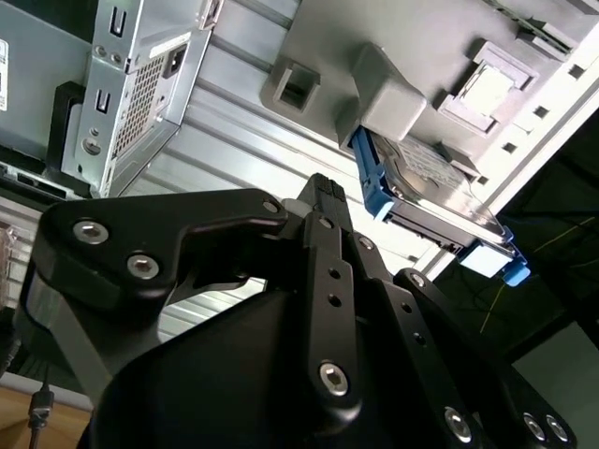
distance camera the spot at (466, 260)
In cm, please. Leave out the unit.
23.8
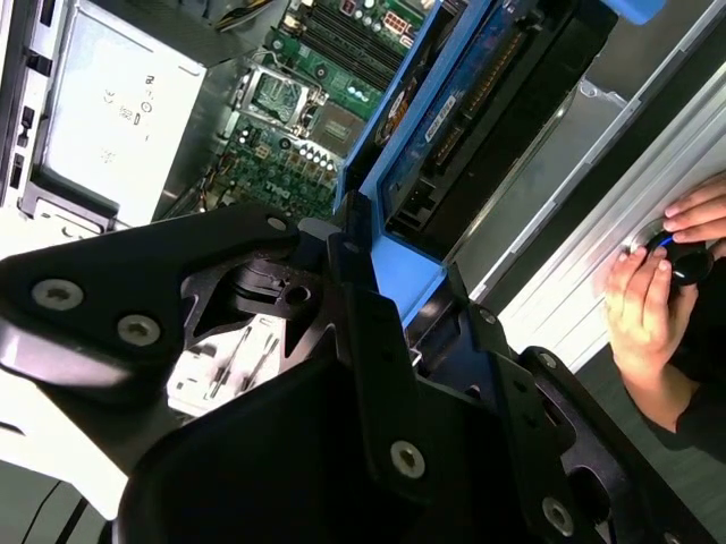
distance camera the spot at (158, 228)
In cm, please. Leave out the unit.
8.8
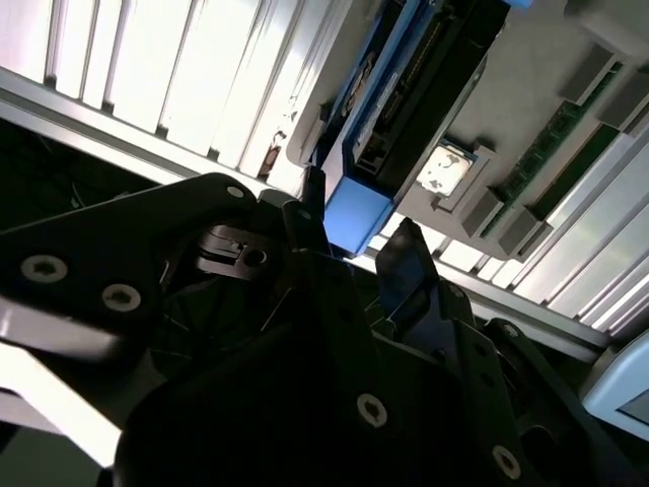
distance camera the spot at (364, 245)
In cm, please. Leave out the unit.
15.0
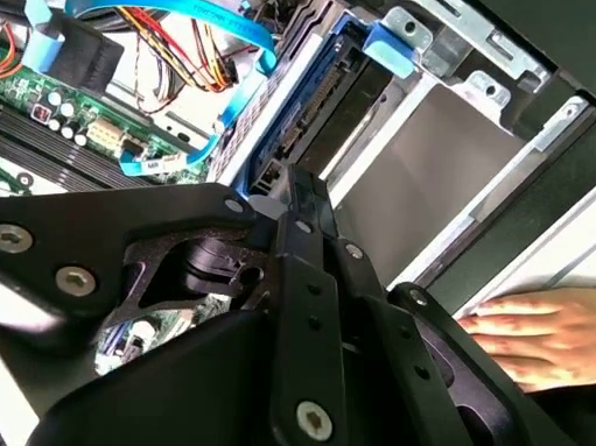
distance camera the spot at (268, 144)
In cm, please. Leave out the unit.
17.3
